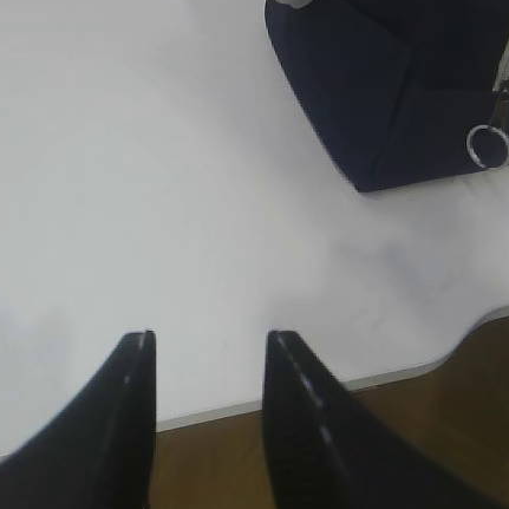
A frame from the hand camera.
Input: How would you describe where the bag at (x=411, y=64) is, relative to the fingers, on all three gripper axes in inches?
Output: right by 4.5 inches, up by 1.6 inches and forward by 9.3 inches
